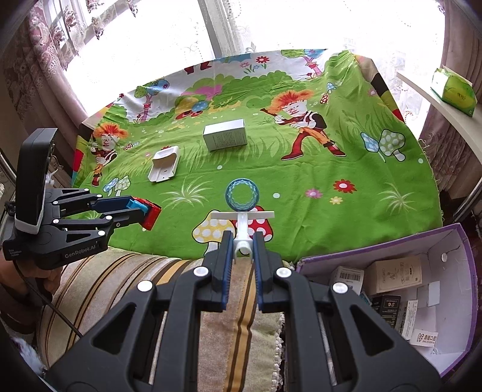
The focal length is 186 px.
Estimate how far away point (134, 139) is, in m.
0.532
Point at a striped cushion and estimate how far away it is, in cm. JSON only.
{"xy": [120, 287], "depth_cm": 14.4}
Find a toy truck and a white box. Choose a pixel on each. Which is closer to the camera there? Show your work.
Toy truck: pixel (148, 211), depth ≈ 21.1 cm
White box: pixel (225, 134), depth ≈ 35.1 cm
Depths: 21.1 < 35.1
Closer: toy truck
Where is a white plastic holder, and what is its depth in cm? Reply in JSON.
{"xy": [164, 164], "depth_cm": 37.7}
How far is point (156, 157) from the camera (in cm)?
37.3
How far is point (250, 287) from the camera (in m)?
0.156
